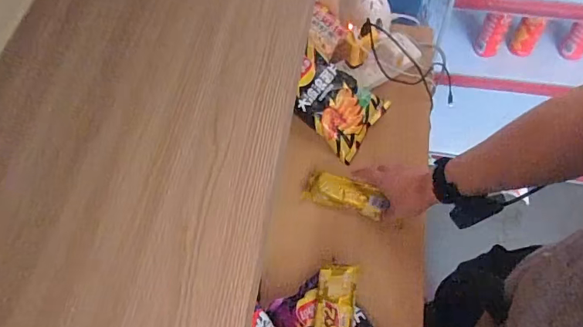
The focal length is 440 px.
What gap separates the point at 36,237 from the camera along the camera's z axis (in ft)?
1.321

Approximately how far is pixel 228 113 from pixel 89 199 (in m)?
0.147

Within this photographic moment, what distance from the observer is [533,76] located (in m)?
1.172

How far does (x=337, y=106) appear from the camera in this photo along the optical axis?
757mm

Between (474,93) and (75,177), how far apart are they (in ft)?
3.460

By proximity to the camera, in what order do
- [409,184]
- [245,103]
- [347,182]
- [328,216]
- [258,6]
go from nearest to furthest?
[245,103] → [258,6] → [409,184] → [347,182] → [328,216]

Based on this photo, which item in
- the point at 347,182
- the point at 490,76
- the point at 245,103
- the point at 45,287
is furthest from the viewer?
the point at 490,76

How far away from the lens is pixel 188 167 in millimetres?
416

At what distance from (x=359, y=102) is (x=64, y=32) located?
44.6cm

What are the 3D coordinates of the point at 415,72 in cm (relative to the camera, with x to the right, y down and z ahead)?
(23.1, -17.1, 80.8)

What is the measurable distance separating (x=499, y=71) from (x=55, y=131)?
1.098 m

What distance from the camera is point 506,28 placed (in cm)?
106.9

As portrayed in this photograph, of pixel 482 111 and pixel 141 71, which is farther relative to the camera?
pixel 482 111

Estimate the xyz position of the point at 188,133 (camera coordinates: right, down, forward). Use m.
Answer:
(-0.096, -0.029, 0.428)

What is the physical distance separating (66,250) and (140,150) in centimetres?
10.7

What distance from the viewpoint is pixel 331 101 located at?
0.756m

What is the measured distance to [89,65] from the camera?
0.458 meters

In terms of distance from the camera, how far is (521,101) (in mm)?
1182

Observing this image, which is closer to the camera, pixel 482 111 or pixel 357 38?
pixel 357 38

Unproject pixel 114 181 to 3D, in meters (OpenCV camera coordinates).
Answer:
(-0.162, 0.017, 0.427)

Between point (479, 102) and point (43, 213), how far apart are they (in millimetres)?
1109

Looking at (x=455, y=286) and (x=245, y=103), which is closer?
(x=245, y=103)

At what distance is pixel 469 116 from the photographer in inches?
48.75
